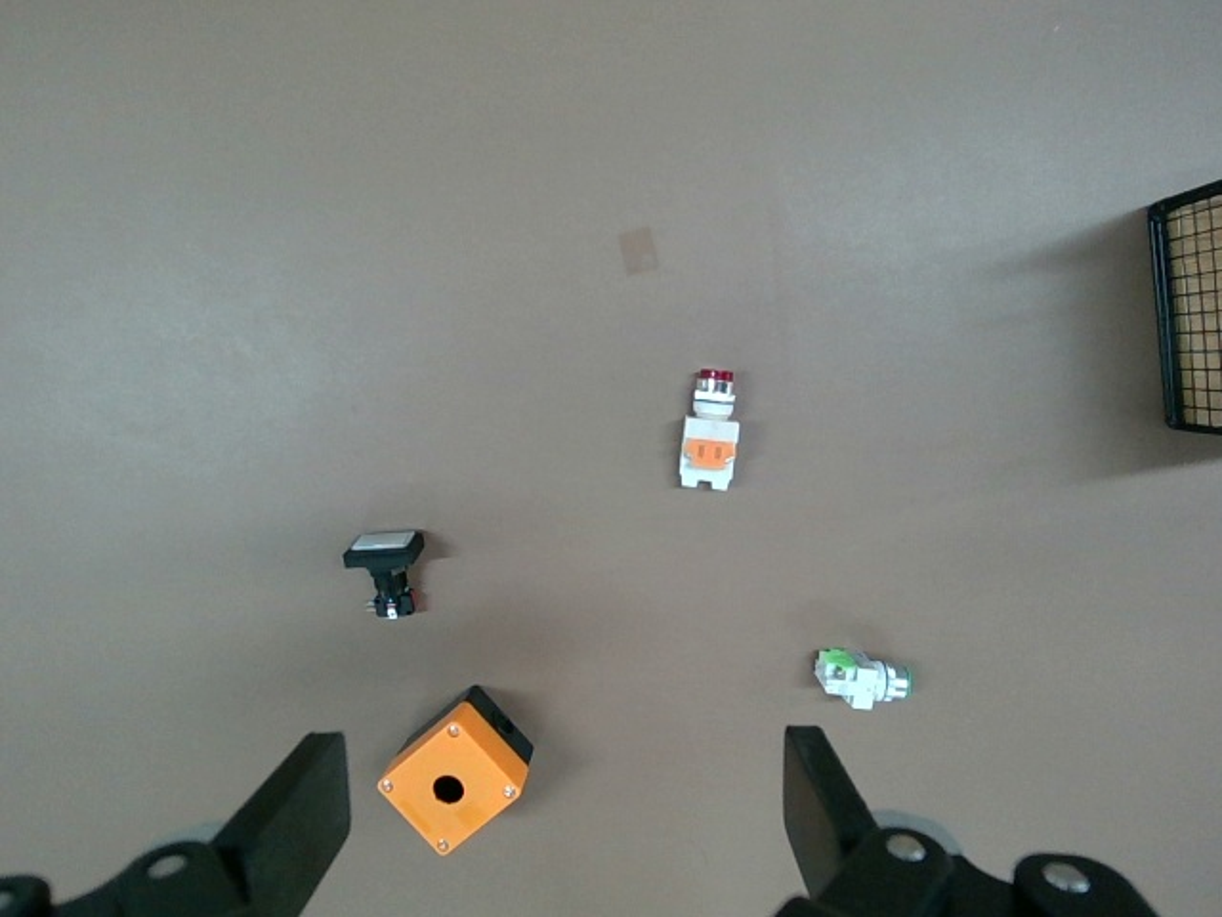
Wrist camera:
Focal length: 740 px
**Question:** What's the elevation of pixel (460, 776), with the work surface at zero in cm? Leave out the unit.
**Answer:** 6.8

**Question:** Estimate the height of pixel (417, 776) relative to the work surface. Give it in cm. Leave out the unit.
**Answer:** 6.5

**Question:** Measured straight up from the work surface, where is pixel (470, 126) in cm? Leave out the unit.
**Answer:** 0.0

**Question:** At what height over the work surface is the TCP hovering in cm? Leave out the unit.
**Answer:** 38.1

